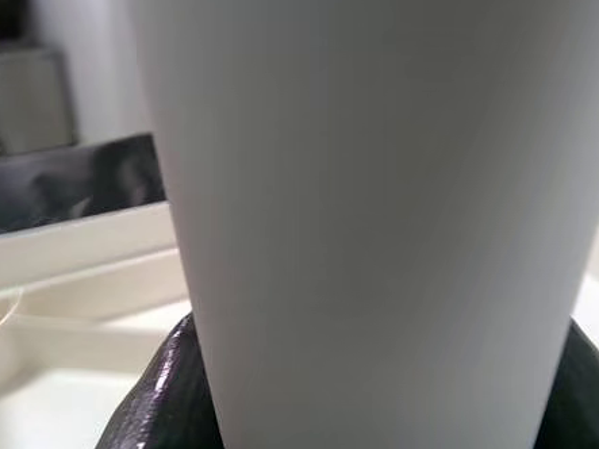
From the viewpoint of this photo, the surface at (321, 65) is 4 centimetres away.
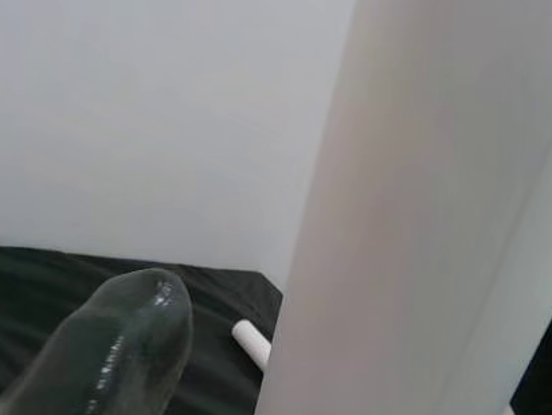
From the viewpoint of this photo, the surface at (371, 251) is 7 centimetres away.
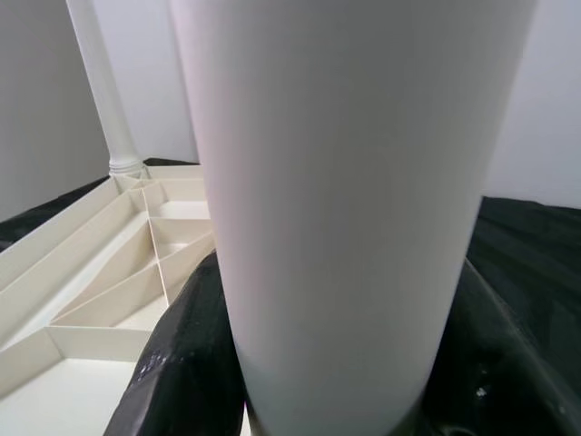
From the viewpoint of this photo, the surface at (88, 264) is 40 centimetres away.
